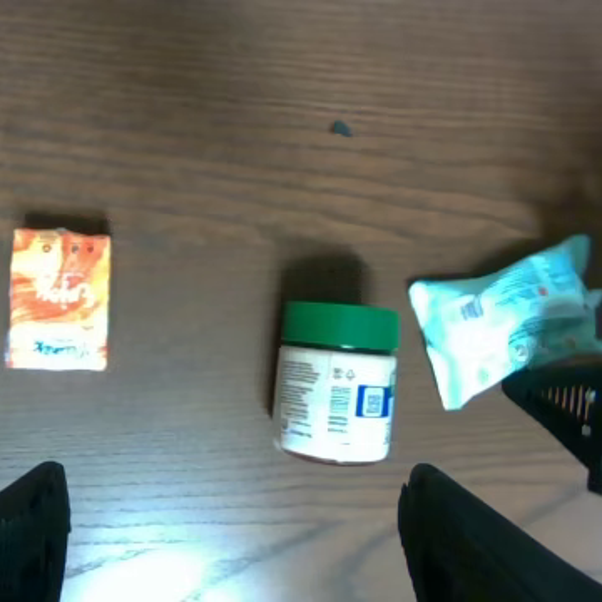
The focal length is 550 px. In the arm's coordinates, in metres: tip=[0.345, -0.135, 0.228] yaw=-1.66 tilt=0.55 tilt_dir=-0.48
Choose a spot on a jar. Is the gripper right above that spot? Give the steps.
Jar: at (336, 365)
Going straight down, the gripper lands at: (139, 376)
Gap right in the picture ~ 0.096 m
Gap up in the picture ~ 0.011 m
Picture right, in the arm's axes = (cos(yaw), sin(yaw)) = (cos(-1.66), sin(-1.66)) = (-0.089, -0.996)
Picture up, in the arm's axes = (-sin(yaw), cos(yaw)) = (0.996, -0.089)
Move = gap right * picture right + gap up * picture up = 0.096 * (-0.089, -0.996) + 0.011 * (0.996, -0.089) = (0.002, -0.097) m
Goal = tip + move = (0.345, -0.135) + (0.002, -0.097) = (0.347, -0.232) m
Length of the move = sqrt(0.002**2 + (-0.097)**2) = 0.097 m
Lined up (within 0.02 m)? 0.097 >= 0.02, so no
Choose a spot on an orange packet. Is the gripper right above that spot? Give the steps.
Orange packet: at (57, 325)
Going straight down, the gripper lands at: (139, 376)
Gap right in the picture ~ -0.046 m
Gap up in the picture ~ 0.030 m
Picture right, in the arm's axes = (cos(yaw), sin(yaw)) = (cos(-1.66), sin(-1.66)) = (-0.089, -0.996)
Picture up, in the arm's axes = (-sin(yaw), cos(yaw)) = (0.996, -0.089)
Move = gap right * picture right + gap up * picture up = -0.046 * (-0.089, -0.996) + 0.030 * (0.996, -0.089) = (0.034, 0.043) m
Goal = tip + move = (0.345, -0.135) + (0.034, 0.043) = (0.379, -0.092) m
Length of the move = sqrt(0.034**2 + 0.043**2) = 0.055 m
Lined up (within 0.02 m)? 0.055 >= 0.02, so no
